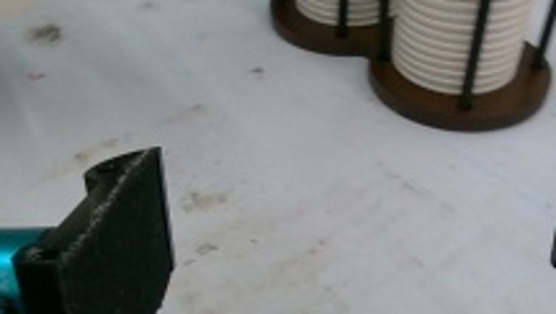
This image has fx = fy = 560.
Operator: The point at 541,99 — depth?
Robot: ~30.5 centimetres
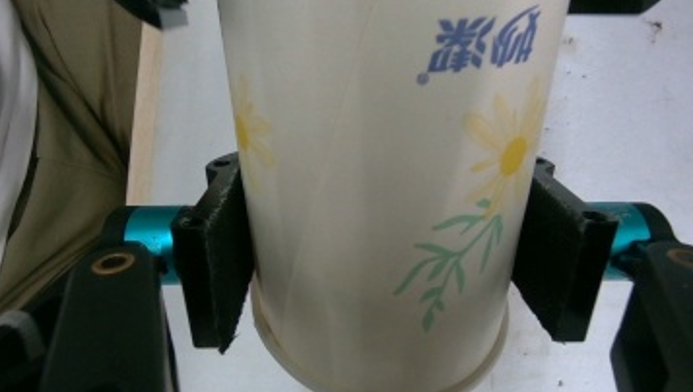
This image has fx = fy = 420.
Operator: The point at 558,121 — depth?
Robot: ~21.8 centimetres
